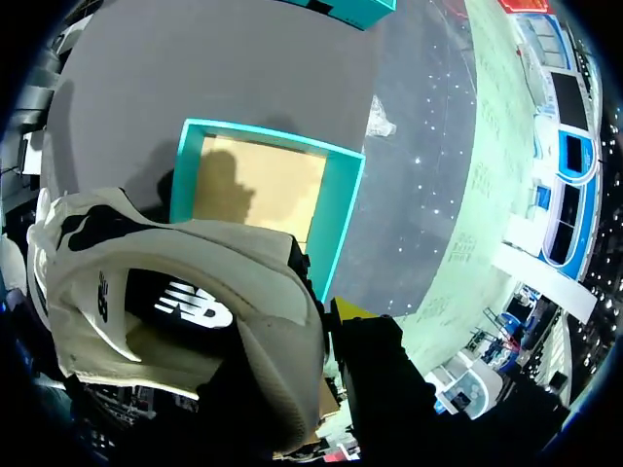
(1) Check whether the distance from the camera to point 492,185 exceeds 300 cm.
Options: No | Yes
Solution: No
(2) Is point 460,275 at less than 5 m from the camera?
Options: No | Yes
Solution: Yes
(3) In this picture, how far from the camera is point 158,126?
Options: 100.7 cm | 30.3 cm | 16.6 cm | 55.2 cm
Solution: 30.3 cm
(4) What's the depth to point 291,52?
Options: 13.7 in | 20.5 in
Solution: 13.7 in
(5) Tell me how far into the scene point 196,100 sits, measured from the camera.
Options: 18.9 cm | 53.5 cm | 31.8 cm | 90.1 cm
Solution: 31.8 cm
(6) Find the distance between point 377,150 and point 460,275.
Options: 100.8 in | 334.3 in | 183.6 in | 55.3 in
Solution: 100.8 in
